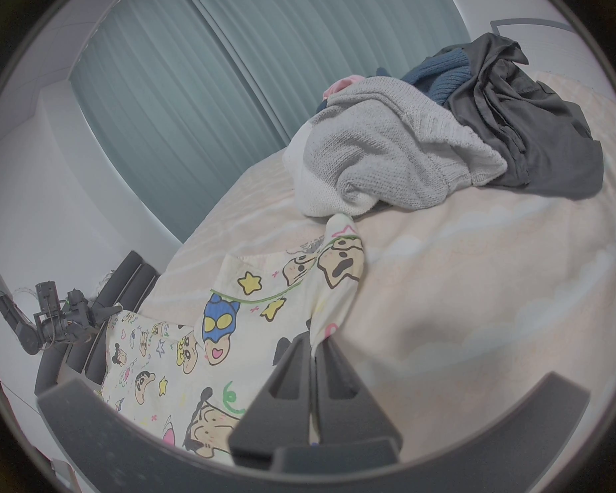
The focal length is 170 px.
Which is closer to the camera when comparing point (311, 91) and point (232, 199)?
point (232, 199)

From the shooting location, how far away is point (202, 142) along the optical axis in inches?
43.67

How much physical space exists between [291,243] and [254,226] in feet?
0.363

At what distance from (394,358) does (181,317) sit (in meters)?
0.252

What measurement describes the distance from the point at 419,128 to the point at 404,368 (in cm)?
17.7

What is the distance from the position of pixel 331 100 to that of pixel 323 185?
15.3cm

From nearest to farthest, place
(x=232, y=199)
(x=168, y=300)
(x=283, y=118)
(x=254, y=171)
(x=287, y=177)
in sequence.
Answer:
(x=168, y=300) < (x=287, y=177) < (x=232, y=199) < (x=254, y=171) < (x=283, y=118)

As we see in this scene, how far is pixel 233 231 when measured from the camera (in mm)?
305

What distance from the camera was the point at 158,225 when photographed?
1515 mm

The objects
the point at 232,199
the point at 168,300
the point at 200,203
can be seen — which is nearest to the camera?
the point at 168,300

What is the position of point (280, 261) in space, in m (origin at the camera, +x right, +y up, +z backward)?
(-0.026, -0.015, -0.163)

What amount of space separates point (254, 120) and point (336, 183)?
50.58 inches

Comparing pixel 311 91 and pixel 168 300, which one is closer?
pixel 168 300

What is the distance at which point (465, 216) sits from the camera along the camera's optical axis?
0.332 ft

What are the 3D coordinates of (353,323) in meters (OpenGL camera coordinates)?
(0.027, -0.046, -0.096)

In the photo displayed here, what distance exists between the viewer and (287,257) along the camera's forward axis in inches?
6.52

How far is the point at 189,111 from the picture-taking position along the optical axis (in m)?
0.927

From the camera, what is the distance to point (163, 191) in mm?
1354

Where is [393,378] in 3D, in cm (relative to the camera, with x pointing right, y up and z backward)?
(4.0, -6.3, -6.5)

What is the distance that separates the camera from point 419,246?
108 mm

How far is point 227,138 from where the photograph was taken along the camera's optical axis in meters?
1.109

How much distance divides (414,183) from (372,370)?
5.40 inches

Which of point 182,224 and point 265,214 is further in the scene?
point 182,224
